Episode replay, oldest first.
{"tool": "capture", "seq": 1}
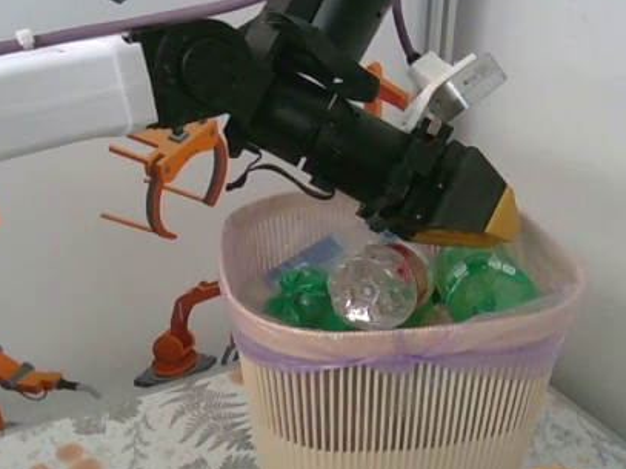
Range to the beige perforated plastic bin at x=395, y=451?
approximately 40.6 cm

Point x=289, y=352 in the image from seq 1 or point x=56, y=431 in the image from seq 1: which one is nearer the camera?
point x=289, y=352 in the image from seq 1

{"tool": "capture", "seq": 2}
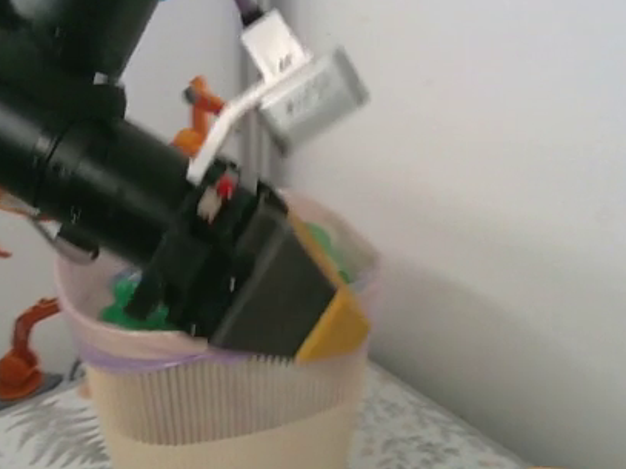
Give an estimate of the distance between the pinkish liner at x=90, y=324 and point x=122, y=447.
approximately 11.9 cm

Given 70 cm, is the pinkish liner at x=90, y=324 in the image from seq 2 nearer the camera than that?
yes

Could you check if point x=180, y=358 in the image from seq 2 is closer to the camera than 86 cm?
yes

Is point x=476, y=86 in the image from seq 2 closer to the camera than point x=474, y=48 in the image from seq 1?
yes

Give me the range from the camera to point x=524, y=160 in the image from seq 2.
approximately 66.8 cm

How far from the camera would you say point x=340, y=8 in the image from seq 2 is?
approximately 81.6 cm

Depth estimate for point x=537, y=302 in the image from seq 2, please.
approximately 69.2 cm

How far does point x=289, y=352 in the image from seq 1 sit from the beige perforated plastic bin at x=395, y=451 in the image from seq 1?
approximately 10.9 cm

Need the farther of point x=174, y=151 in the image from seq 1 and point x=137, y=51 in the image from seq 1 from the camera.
point x=174, y=151 in the image from seq 1

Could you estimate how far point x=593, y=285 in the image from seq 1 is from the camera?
approximately 75.1 cm

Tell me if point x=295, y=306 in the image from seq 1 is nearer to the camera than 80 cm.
yes

